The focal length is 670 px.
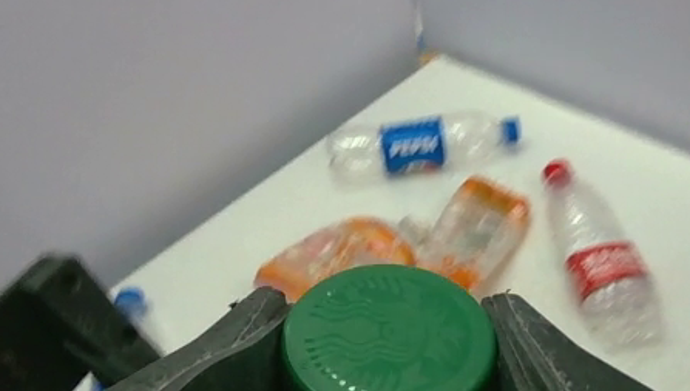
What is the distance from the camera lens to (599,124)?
0.834 metres

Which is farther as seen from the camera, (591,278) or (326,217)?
(326,217)

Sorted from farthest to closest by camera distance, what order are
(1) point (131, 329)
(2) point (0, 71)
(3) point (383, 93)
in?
(3) point (383, 93)
(2) point (0, 71)
(1) point (131, 329)

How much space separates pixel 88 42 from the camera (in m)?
0.699

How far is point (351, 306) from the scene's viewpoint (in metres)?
0.120

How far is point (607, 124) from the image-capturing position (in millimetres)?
831

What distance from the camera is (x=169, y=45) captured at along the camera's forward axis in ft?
2.491

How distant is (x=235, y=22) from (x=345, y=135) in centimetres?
18.3

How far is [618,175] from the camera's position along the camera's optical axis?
76.1 centimetres

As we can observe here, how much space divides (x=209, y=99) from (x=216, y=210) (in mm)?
155

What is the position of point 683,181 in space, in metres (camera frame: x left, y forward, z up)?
(-0.386, 0.735, 0.016)

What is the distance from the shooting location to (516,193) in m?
0.731

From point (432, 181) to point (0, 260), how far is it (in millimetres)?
485

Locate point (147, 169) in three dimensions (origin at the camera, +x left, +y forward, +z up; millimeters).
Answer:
(228, 805, 30)

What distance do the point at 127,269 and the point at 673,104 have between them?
0.684 metres

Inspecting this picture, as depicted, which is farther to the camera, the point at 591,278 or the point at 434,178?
the point at 434,178

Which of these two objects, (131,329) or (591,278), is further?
(591,278)

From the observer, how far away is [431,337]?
11.3 cm

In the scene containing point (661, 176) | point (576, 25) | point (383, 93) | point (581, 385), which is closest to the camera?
point (581, 385)

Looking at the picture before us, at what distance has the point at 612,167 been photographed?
0.772 meters

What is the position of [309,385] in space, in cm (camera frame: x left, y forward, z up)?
(0.5, 10.7, -3.0)

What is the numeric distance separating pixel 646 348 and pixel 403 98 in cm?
49.5

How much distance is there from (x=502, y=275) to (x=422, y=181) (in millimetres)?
187
